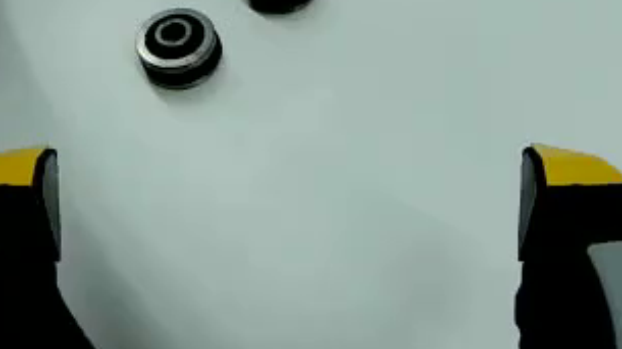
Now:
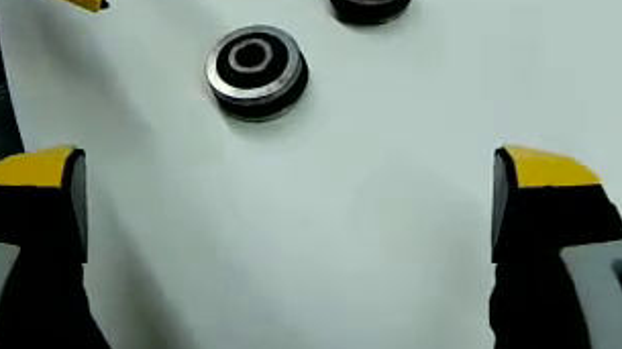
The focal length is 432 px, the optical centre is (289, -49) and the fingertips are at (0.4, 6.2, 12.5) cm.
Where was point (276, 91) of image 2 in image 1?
[193, 62]
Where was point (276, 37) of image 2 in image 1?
[195, 18]
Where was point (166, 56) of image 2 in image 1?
[100, 26]
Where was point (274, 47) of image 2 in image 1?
[193, 26]
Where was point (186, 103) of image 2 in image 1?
[116, 68]
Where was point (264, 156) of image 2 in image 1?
[182, 119]
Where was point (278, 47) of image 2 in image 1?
[197, 27]
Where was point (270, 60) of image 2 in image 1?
[189, 36]
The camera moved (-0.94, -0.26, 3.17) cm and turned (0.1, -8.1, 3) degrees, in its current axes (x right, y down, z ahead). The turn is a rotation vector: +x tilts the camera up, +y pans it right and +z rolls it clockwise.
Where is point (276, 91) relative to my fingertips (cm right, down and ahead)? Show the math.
Same point in image 1: (193, 62)
Lens distortion: small
Without the rotation = (193, 62) rotated by (-0.1, 8.1, -3) degrees = (261, 64)
Disparity in y = 64 − 91 = -27 px
Pixels from centre = 64 − (-49) = 113 px
Depth = (focal length × move down − pixels from centre × move ahead) / disparity = (432 × (-0.26) − 113 × 3.17) / (-27) = (-112.32 − 358.21) / (-27) = -470.53 / (-27) = 17.4 cm
Right of the camera ≈ -0.5 cm
Down from the camera ≈ 5.8 cm
From the fingertips = (right, down, depth) − fingertips = (-0.5, 5.8, 17.4) − (0.4, 6.2, 12.5) = (-0.9, -0.4, 4.9) cm
Between the fingers? no
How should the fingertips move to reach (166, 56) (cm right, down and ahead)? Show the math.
Same point in image 1: (100, 26)
Lens distortion: too large to triangulate
Depth ≈ 21.0 cm
Right of the camera ≈ -6.3 cm
Down from the camera ≈ 5.3 cm
From the fingertips = (right, down, depth) − fingertips = (-6.3, 5.3, 21.0) − (0.4, 6.2, 12.5) = (-6.7, -0.9, 8.5) cm
Between the fingers? no
